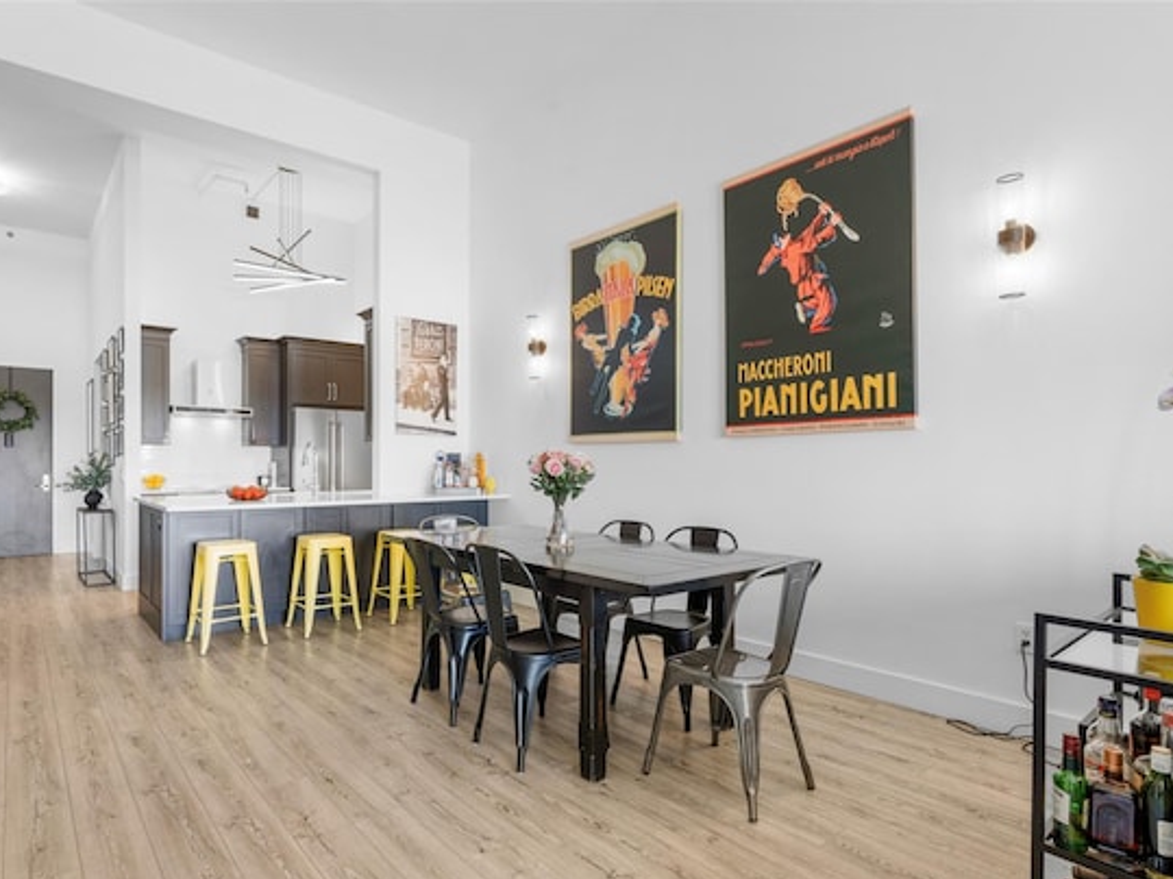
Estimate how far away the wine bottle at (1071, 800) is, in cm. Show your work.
Endpoints: (1070, 734), (1068, 850)
Real size ≈ 24.3 cm
Apparent size = √((1070 − 1068)² + (850 − 734)²) = 116 px
Focal length ≈ 720 px
Depth = focal length × real size / apparent size = 720 × 24.3 / 116 = 150.8 cm
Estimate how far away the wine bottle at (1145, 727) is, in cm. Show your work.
Endpoints: (1146, 688), (1144, 755)
Real size ≈ 13.5 cm
Apparent size = √((1146 − 1144)² + (755 − 688)²) = 67 px
Depth = focal length × real size / apparent size = 720 × 13.5 / 67 = 145.1 cm
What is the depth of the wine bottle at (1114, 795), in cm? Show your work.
Endpoints: (1110, 746), (1114, 851)
Real size ≈ 20.9 cm
Apparent size = √((1114 − 1110)² + (851 − 746)²) = 105 px
Depth = focal length × real size / apparent size = 720 × 20.9 / 105 = 143.3 cm
